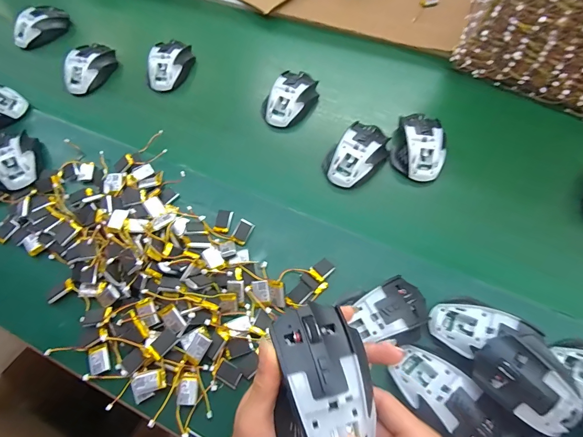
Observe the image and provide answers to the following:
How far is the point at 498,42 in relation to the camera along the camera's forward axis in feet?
1.771

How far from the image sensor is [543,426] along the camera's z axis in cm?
32.0

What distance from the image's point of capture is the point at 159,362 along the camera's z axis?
358 millimetres

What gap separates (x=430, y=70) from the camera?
66.0 centimetres

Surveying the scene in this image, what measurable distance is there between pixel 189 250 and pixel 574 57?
607mm

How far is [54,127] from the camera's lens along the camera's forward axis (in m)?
0.539

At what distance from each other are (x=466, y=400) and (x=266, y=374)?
0.729 feet

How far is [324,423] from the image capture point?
22.0 cm

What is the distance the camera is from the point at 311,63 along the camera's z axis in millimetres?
731

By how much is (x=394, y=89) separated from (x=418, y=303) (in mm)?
486

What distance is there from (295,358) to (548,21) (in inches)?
22.72

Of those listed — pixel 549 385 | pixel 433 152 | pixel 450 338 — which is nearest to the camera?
pixel 549 385

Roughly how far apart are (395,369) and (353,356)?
0.156m

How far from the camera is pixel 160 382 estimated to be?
1.153 ft

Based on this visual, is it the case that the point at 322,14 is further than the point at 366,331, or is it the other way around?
the point at 322,14

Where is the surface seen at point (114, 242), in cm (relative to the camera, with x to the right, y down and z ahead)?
(-23.2, 3.2, 41.8)

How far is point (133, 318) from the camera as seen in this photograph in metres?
0.373

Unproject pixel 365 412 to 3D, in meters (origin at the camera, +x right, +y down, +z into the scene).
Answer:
(0.049, 0.132, 0.228)

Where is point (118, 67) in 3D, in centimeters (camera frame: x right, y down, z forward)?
(-33.3, -28.8, 61.4)

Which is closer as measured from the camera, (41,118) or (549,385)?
(549,385)

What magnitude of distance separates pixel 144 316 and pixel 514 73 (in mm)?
661

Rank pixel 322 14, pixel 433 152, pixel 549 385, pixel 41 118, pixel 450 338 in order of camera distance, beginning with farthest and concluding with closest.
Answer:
pixel 322 14 > pixel 41 118 > pixel 433 152 > pixel 450 338 > pixel 549 385

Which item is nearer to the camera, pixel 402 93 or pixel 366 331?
pixel 366 331
